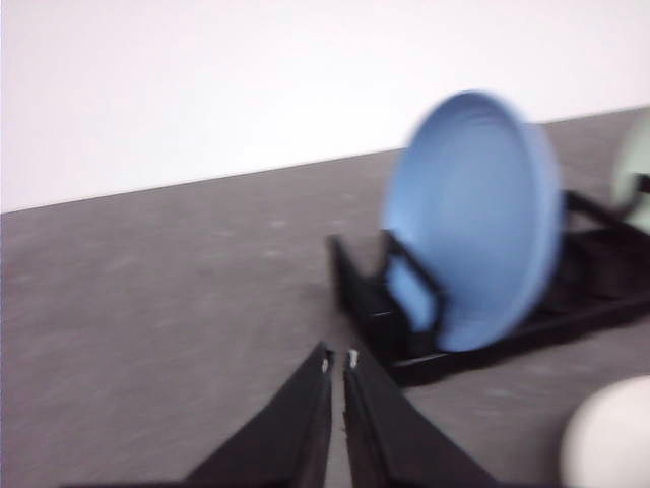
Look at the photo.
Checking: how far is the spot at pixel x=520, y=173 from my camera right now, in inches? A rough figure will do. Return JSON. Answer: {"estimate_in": 12}
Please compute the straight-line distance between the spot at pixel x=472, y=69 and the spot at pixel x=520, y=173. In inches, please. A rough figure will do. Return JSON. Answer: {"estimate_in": 22}
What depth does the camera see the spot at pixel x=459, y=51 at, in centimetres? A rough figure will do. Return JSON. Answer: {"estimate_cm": 76}
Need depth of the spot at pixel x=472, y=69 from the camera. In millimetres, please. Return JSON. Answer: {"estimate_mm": 779}
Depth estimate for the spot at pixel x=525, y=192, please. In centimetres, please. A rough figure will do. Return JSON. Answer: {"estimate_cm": 29}
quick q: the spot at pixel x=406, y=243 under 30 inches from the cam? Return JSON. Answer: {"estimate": true}
